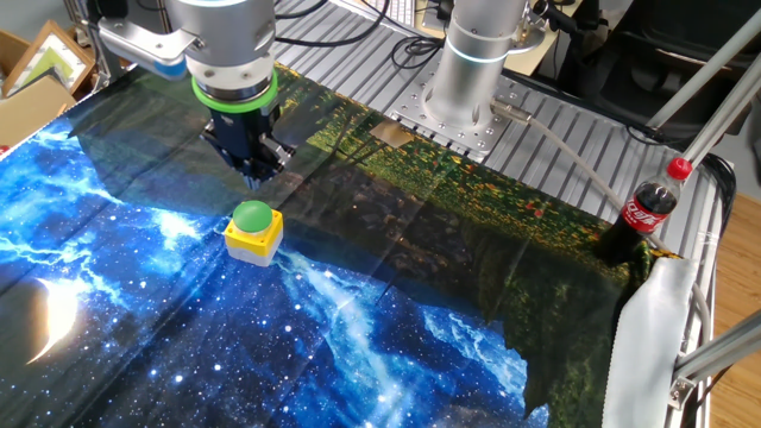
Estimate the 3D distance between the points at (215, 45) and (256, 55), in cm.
4.0
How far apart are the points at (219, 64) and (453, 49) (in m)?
0.621
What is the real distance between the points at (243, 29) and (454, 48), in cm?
62.2
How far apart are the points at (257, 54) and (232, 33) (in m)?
0.038
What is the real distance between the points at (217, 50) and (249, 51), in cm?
2.9
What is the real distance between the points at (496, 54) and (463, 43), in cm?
6.6
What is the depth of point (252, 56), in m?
0.510
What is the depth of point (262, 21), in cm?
49.1
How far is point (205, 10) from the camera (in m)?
0.453
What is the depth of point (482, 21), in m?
0.952
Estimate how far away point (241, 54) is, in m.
0.501
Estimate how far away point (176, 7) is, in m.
0.465
